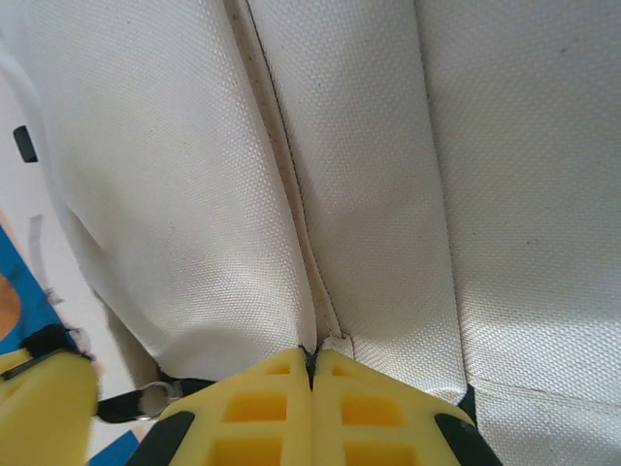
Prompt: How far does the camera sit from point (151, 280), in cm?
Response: Relative to the camera, point (151, 280) sits at a depth of 13.5 centimeters.

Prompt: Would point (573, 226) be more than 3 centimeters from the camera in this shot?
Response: yes

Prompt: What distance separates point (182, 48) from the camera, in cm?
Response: In camera coordinates, point (182, 48) has a depth of 8.6 centimeters.

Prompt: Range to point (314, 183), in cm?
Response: Relative to the camera, point (314, 183) sits at a depth of 8.5 centimeters.

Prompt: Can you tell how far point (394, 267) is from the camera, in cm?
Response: In camera coordinates, point (394, 267) has a depth of 8.7 centimeters.

